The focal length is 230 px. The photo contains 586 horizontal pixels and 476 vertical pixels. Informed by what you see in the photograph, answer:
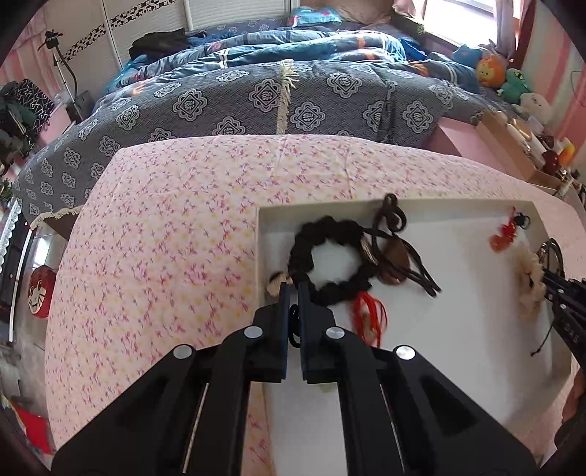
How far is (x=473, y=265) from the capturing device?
157mm

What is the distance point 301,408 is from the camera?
0.11m

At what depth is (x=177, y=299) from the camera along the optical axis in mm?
148

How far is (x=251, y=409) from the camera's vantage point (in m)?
0.11

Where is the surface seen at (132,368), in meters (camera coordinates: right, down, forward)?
(-0.123, 0.103, 0.117)

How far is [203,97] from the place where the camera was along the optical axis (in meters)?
0.40

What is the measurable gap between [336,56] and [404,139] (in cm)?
65.1

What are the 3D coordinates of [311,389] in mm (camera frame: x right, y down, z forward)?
(12, 98, 118)

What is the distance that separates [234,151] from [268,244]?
4.74 inches

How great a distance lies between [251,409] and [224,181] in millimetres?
190

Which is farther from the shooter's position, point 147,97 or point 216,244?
point 147,97

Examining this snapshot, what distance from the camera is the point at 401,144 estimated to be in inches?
19.98

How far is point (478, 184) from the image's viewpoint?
210mm

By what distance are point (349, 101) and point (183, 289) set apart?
0.50 m

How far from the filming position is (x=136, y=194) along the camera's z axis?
199 millimetres

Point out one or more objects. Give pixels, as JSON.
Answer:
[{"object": "thin dark cord", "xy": [293, 322]}]

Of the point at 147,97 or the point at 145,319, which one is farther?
the point at 147,97
